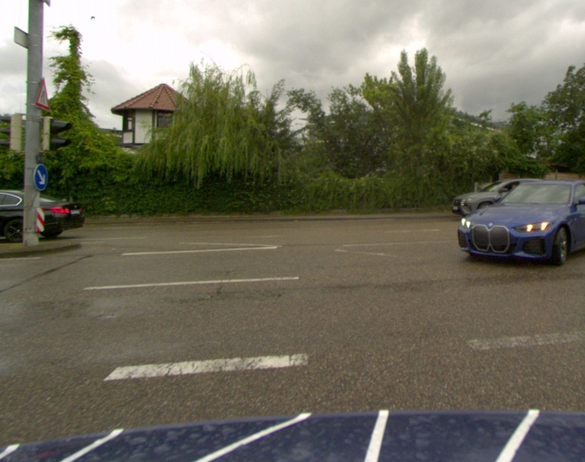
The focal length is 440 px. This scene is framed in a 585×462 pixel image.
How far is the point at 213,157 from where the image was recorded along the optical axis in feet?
69.8

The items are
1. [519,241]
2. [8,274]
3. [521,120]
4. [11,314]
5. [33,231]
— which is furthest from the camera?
[521,120]

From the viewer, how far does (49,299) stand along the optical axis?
7369 mm

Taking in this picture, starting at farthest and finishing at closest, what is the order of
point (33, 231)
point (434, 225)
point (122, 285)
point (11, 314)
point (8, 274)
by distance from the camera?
point (434, 225)
point (33, 231)
point (8, 274)
point (122, 285)
point (11, 314)

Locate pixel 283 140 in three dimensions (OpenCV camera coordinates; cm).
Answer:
(-23, -456, 2238)

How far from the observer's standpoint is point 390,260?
8.52 meters

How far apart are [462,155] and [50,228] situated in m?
16.3

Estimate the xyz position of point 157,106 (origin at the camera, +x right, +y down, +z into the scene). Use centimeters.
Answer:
(-757, -744, 2790)

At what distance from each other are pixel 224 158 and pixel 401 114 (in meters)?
10.2

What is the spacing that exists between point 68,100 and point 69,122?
1.11m

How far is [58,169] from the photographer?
22295mm

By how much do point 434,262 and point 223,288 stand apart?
12.4 ft

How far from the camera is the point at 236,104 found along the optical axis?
2212 cm

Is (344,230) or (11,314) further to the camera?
(344,230)

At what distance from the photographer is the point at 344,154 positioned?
24802 mm

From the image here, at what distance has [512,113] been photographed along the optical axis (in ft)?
70.3

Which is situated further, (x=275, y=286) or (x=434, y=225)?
(x=434, y=225)

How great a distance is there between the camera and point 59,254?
11.2 m

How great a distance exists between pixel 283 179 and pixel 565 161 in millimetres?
15929

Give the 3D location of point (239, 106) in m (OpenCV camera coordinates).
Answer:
(-2.31, -6.03, 21.88)

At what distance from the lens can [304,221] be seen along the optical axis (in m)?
20.1

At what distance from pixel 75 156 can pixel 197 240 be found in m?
11.8

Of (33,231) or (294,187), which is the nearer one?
(33,231)
